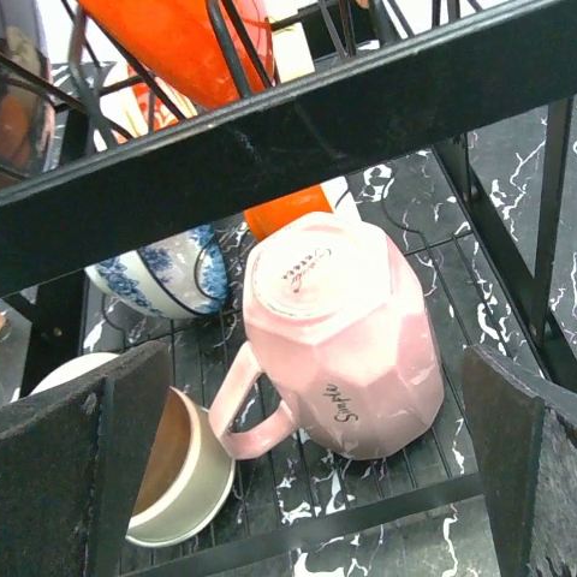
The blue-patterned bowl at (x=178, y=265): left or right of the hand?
left
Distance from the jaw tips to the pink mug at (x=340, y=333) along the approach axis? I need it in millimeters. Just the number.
28
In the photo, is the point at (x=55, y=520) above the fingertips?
no
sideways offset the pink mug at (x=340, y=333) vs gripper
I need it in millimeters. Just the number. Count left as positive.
-8
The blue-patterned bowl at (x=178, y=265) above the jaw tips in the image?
yes
